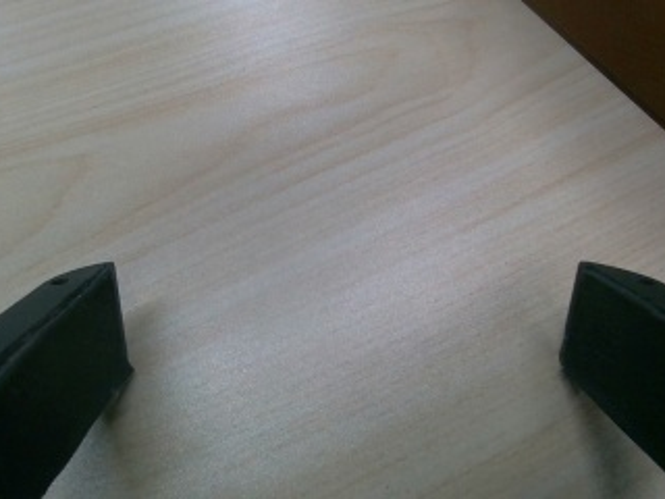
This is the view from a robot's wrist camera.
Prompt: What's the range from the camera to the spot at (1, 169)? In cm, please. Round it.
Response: Depth: 11 centimetres.

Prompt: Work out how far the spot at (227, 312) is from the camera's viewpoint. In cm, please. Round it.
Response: Depth: 10 centimetres.

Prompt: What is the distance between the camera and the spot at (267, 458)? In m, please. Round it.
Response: It's roughly 0.09 metres from the lens.

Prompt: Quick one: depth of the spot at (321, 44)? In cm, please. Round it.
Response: Approximately 14 centimetres.

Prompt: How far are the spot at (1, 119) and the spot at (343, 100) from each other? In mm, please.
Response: The distance is about 100 millimetres.

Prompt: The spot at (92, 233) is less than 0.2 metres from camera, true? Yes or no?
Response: yes

